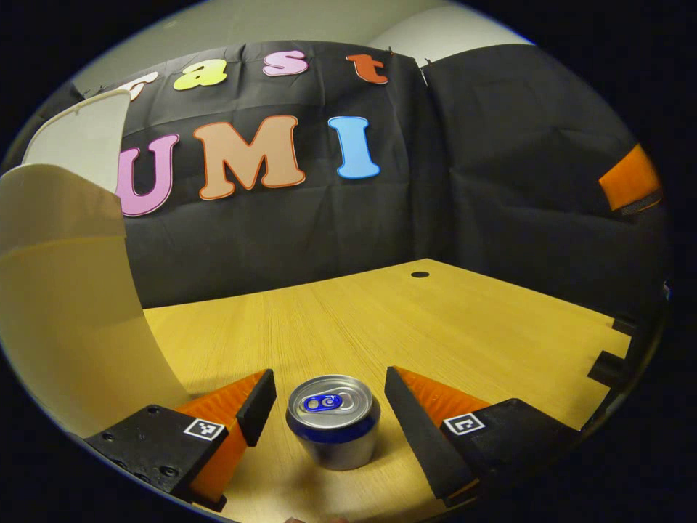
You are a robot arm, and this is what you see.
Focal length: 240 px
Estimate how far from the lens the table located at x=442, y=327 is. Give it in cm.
About 35.9 cm
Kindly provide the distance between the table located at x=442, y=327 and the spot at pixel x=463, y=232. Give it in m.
About 0.553 m
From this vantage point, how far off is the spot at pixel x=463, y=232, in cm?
About 77.6 cm
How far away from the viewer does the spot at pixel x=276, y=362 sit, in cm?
About 30.8 cm
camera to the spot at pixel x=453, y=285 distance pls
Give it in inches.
About 20.9 in
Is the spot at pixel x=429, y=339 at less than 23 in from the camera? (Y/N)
Y
